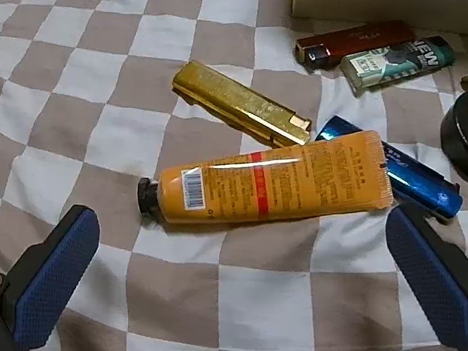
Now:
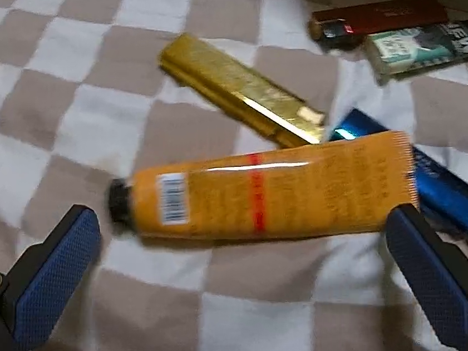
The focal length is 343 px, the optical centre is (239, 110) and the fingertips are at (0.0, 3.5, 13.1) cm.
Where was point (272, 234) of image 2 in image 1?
[274, 216]
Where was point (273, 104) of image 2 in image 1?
[268, 115]
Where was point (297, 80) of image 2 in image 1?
[287, 96]
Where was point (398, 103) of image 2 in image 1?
[372, 110]
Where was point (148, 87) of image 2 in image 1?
[164, 105]
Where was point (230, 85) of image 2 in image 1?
[232, 102]
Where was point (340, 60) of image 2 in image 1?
[322, 78]
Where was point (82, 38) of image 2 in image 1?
[102, 66]
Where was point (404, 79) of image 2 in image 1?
[377, 90]
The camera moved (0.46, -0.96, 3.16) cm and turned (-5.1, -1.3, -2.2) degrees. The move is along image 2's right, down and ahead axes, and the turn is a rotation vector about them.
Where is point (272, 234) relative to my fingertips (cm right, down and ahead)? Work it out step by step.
In image 1: (274, 216)
Lens distortion: small
Corrected for the turn = (274, 216) rotated by (5.1, 1.3, 2.2) degrees = (278, 185)
Shift in y = 185 − 234 = -49 px
Pixels from centre = 185 − 110 = 75 px
Depth = (focal length × move down − pixels from centre × move ahead) ÷ shift = (343 × (-0.96) − 75 × 3.16) ÷ (-49) = (-329.28 − 237) ÷ (-49) = -566.28 ÷ (-49) = 11.6 cm
Right of the camera ≈ 1.2 cm
Down from the camera ≈ 4.4 cm
Offset = (right, down, depth) − fingertips = (1.2, 4.4, 11.6) − (0.0, 3.5, 13.1) = (1.2, 0.9, -1.5) cm
Between the fingers? yes
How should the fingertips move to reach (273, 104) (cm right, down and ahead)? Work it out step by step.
In image 1: (268, 115)
Lens distortion: small
Corrected for the turn = (268, 115) rotated by (5.1, 1.3, 2.2) degrees = (276, 86)
Shift in y = 86 − 104 = -18 px
Pixels from centre = 86 − 110 = -24 px
Depth = (focal length × move down − pixels from centre × move ahead) ÷ shift = (343 × (-0.96) − (-24) × 3.16) ÷ (-18) = (-329.28 − (-75.84)) ÷ (-18) = -253.44 ÷ (-18) = 14.1 cm
Right of the camera = (x − centre x) × depth ÷ focal length = (273 − 239) × 14.1 ÷ 343 = 1.4 cm
Down from the camera = (y − centre y) × depth ÷ focal length = (104 − 110) × 14.1 ÷ 343 = -0.2 cm
Offset = (right, down, depth) − fingertips = (1.4, -0.2, 14.1) − (0.0, 3.5, 13.1) = (1.4, -3.7, 1.0) cm
Between the fingers? no
